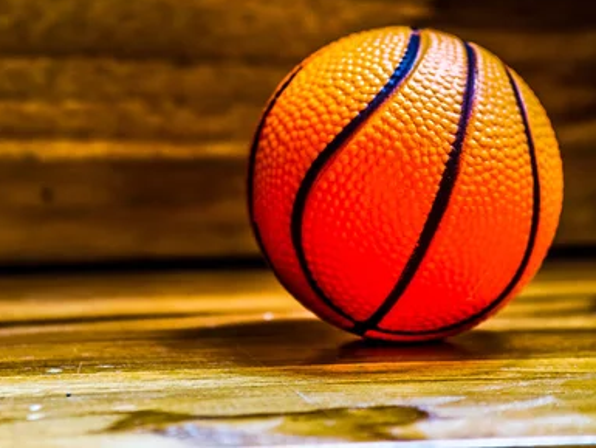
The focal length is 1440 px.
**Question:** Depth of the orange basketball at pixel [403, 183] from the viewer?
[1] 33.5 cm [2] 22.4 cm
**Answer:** 1

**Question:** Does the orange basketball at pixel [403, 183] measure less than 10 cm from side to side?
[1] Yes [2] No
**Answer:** 1

